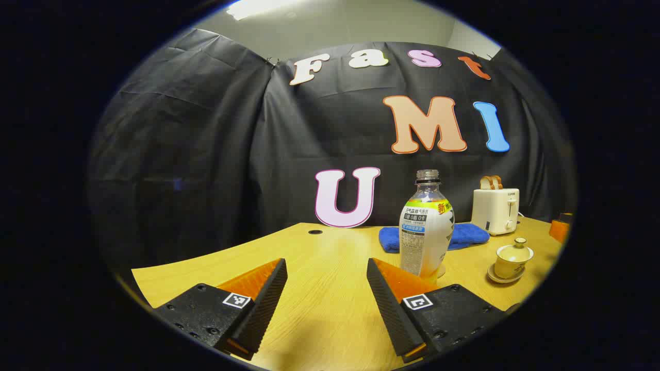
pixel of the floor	Not in frame
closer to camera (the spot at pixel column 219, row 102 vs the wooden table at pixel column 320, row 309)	The wooden table at pixel column 320, row 309
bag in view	No
